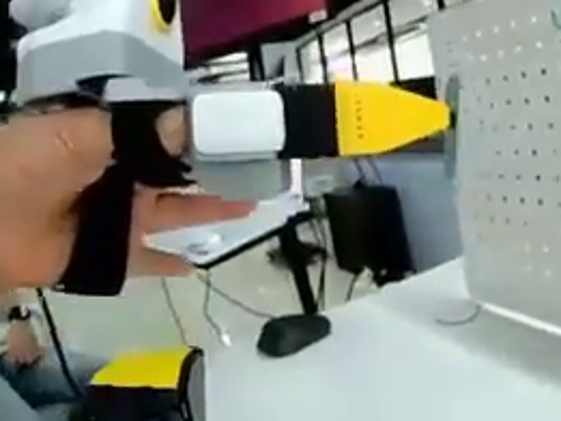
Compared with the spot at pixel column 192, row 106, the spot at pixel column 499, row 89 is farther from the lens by 25.8 cm.
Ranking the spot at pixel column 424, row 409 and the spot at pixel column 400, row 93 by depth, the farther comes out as the spot at pixel column 424, row 409.
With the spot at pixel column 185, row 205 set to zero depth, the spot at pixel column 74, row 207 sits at -5.5 cm.
